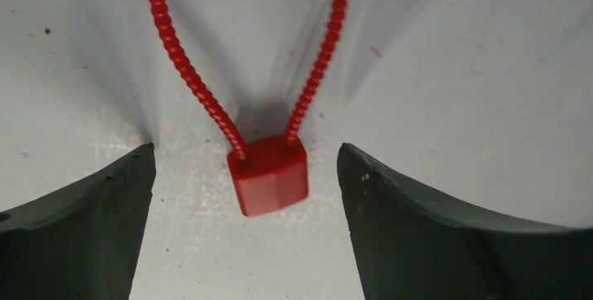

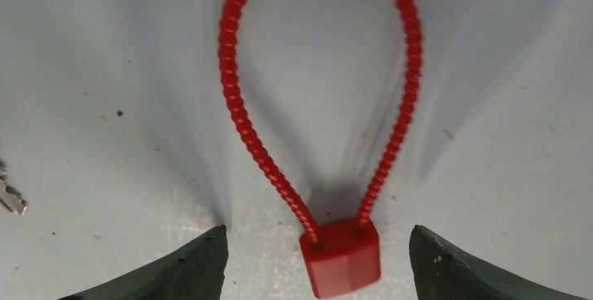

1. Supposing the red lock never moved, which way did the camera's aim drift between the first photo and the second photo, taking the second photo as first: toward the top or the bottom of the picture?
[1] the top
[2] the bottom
2
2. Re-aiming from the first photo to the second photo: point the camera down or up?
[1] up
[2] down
1
